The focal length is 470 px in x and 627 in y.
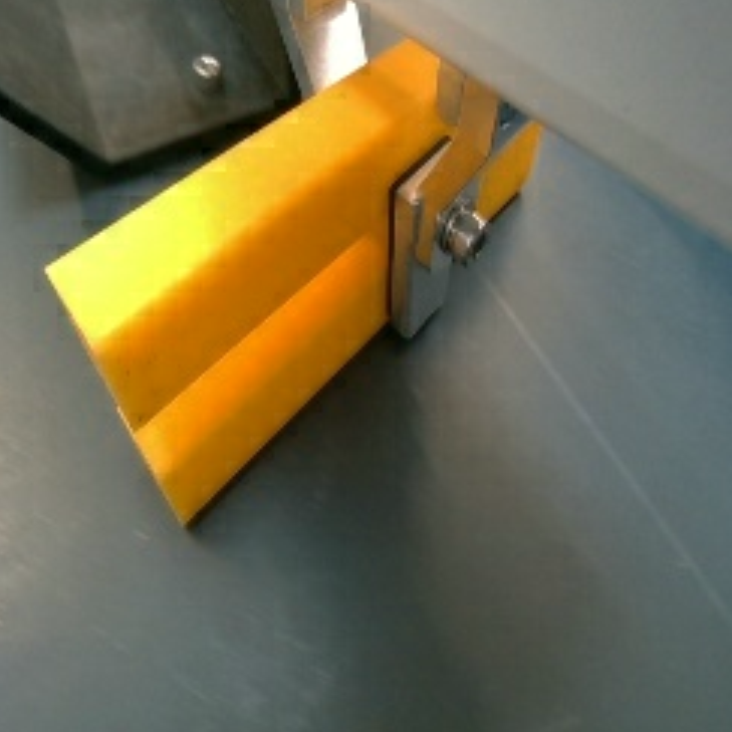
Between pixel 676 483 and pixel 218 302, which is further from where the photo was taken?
pixel 676 483

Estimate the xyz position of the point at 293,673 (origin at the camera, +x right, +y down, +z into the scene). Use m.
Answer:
(-0.016, 0.050, 0.102)

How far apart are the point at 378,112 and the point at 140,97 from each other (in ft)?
0.415

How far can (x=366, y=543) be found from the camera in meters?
0.116

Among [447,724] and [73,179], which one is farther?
[73,179]

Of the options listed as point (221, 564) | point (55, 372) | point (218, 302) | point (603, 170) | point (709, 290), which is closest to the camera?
point (218, 302)

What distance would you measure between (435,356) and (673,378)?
0.243ft

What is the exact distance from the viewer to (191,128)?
0.576ft

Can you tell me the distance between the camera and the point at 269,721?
9.8 centimetres

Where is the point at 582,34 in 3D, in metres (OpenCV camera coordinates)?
(0.025, -0.029, 0.055)

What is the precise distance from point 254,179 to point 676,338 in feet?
0.453

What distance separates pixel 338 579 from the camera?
0.112 m

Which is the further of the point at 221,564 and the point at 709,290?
the point at 709,290

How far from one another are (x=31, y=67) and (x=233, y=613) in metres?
0.154

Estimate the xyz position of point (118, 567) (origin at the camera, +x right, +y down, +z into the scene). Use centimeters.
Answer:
(-5.8, 3.6, 11.0)

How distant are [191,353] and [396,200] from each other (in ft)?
0.174

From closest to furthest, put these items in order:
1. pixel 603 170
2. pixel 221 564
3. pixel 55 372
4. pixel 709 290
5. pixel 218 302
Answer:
pixel 218 302 → pixel 221 564 → pixel 55 372 → pixel 709 290 → pixel 603 170

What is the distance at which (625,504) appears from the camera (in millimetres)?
125

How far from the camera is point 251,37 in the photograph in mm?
200

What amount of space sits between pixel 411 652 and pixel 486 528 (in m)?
0.030

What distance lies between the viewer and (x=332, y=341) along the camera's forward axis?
0.405 feet

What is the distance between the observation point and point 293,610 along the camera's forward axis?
0.108 m

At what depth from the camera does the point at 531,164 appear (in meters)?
0.175
